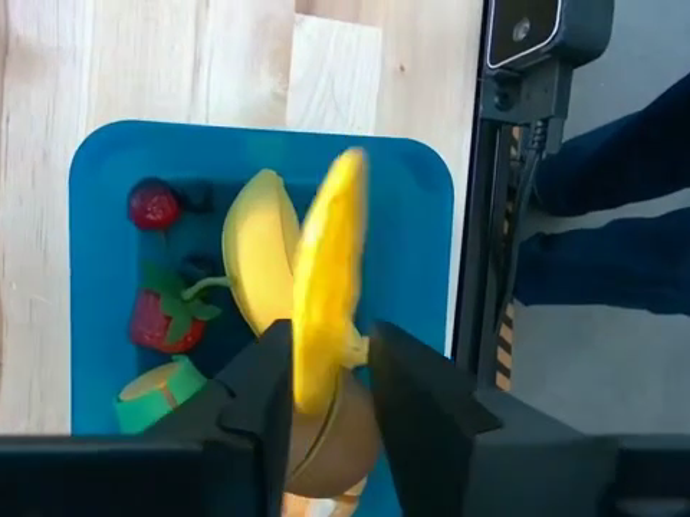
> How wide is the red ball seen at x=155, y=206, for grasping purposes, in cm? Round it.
Maybe 2 cm.
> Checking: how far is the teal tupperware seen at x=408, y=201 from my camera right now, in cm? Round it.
Its depth is about 18 cm.
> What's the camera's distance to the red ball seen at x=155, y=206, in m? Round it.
It's 0.19 m away.
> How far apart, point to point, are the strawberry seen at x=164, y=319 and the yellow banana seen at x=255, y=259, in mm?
About 43 mm, straight-line.
